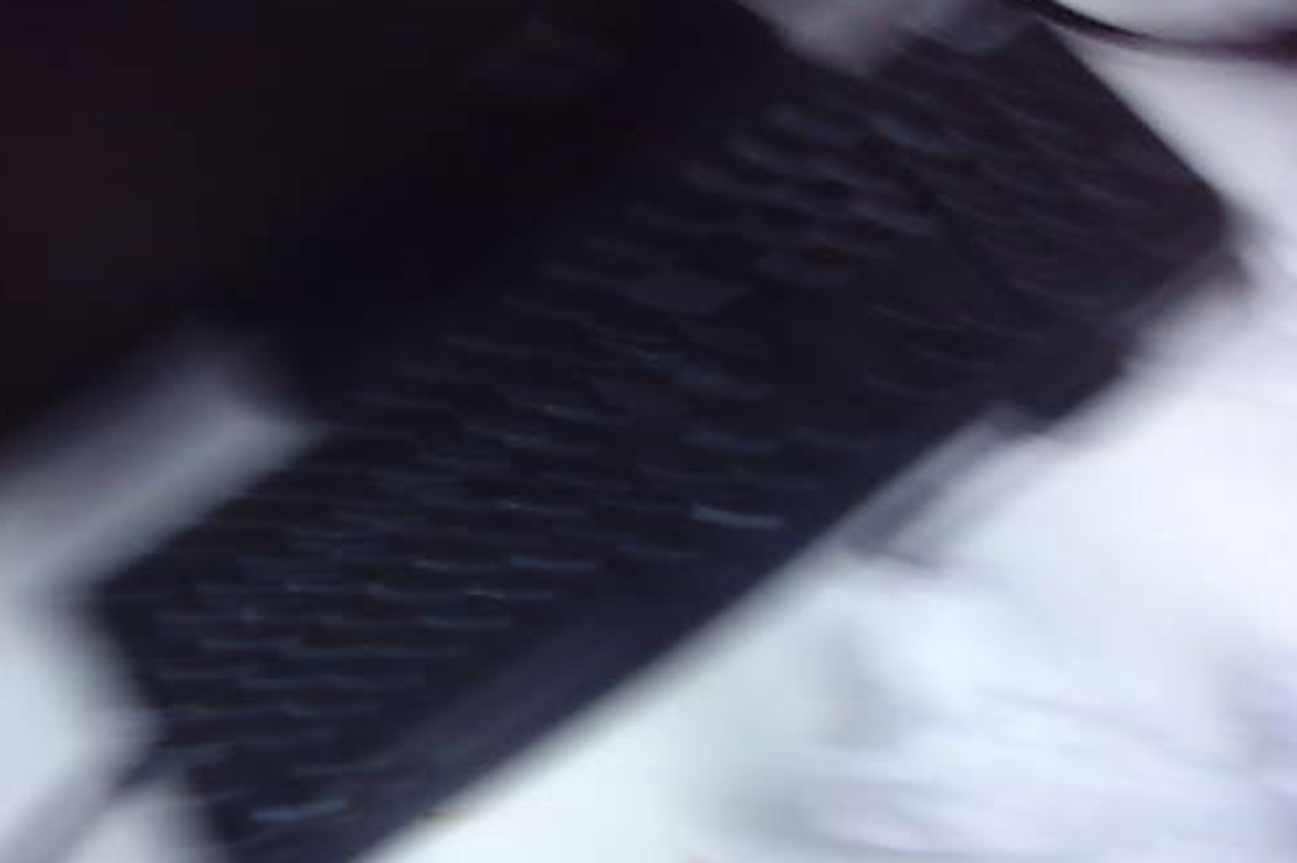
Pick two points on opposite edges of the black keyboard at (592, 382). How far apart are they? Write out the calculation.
Actual span ≈ 40.8 cm
Edge pixels: (133, 672), (1088, 71)
Span in pixels = √((1088 - 133)² + (672 - 71)²) = 1128 px
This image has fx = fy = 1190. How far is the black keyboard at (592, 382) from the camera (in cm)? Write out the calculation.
Distance from the camera = focal length · actual span / span in pixels = 1190 · 40.8 / 1128 = 43.0 cm
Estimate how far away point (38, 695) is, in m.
0.478
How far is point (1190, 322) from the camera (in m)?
0.410
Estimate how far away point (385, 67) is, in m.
0.312
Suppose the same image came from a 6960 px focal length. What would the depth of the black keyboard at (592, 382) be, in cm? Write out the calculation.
Distance from the camera = focal length · actual span / span in pixels = 6960 · 40.8 / 1128 = 251.7 cm
